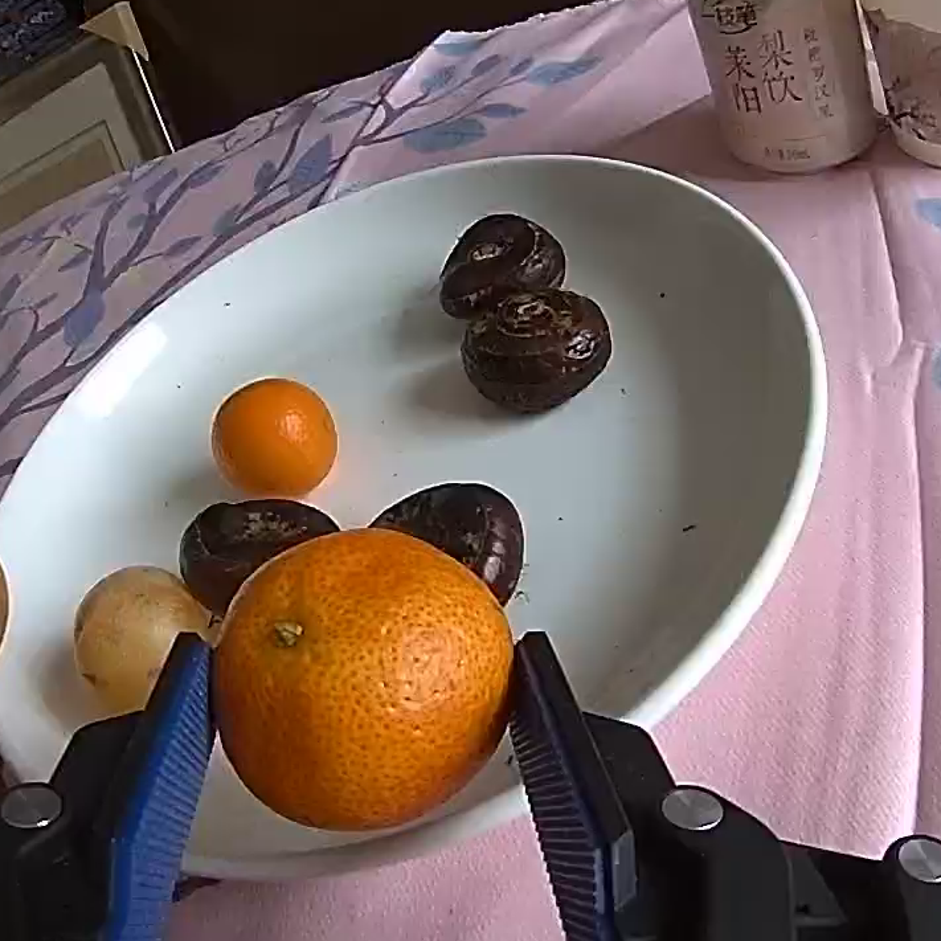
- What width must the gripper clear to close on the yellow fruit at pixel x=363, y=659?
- 4 centimetres
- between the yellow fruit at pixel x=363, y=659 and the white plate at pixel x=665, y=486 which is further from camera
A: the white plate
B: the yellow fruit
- A: the white plate
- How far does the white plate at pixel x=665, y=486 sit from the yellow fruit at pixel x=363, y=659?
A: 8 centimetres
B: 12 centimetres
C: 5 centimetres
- B: 12 centimetres
